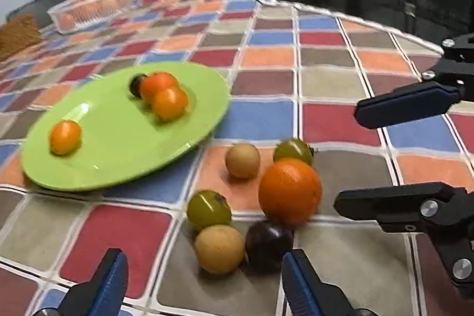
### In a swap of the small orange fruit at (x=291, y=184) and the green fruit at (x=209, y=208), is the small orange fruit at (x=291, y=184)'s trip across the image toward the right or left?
left

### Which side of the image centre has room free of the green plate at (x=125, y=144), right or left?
right

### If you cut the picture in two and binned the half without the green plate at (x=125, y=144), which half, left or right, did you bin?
right

